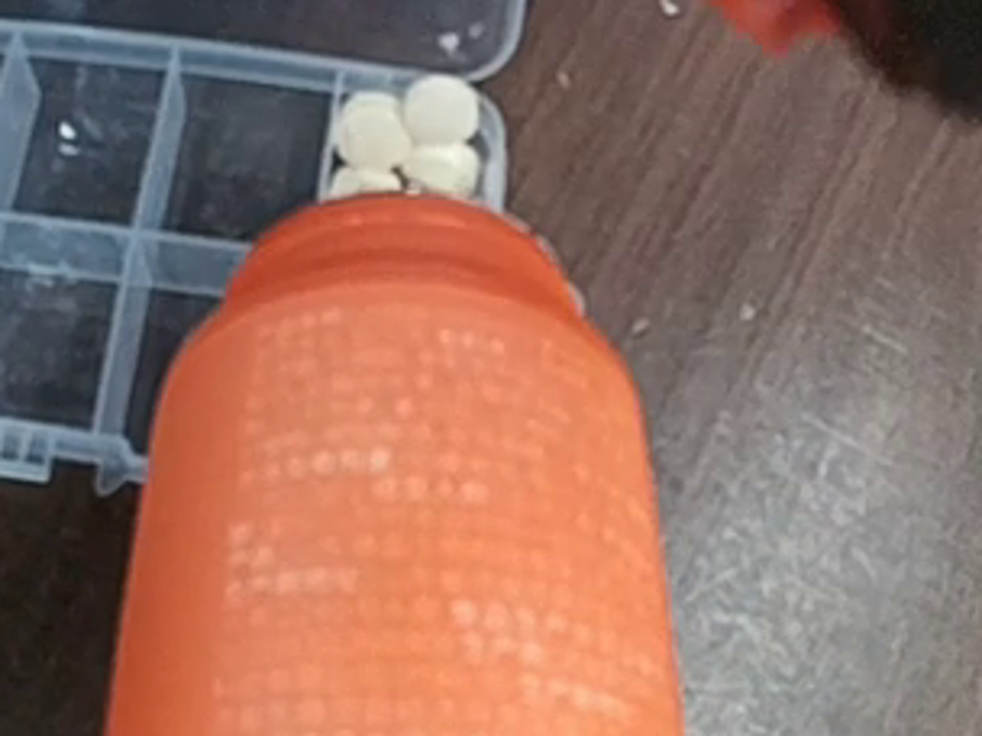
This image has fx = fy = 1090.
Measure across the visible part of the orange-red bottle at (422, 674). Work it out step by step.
Real span ≈ 4.6 cm
Edges: (111, 674), (676, 674)
Apparent span = 676 - 111 = 565 px
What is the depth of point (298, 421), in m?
0.088
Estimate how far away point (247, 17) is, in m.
0.179
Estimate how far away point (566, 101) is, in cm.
18.2
